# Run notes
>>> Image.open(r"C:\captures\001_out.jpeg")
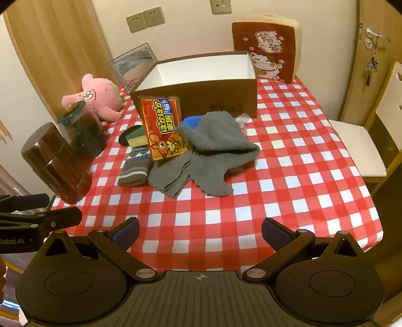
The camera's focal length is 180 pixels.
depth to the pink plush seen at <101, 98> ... 53.2 centimetres
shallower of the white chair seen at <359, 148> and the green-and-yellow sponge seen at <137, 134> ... The green-and-yellow sponge
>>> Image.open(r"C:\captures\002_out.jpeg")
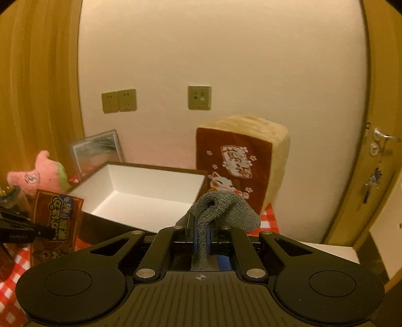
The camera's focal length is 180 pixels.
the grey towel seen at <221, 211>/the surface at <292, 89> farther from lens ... The surface at <292, 89>
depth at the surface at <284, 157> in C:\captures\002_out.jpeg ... 51.7 centimetres
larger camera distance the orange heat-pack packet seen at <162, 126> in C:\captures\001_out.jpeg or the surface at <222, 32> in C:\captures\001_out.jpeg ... The surface at <222, 32> in C:\captures\001_out.jpeg
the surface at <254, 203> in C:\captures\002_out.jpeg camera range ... 45.7 centimetres
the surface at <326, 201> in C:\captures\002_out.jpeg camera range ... 73.5 centimetres
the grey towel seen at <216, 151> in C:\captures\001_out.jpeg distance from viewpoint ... 36.8 centimetres
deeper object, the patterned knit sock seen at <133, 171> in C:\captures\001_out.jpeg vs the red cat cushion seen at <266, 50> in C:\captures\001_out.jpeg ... The red cat cushion
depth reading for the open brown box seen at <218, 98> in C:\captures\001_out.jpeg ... 44.5 centimetres
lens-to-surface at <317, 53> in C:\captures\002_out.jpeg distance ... 48.0 centimetres
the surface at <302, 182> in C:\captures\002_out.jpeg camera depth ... 71.6 centimetres
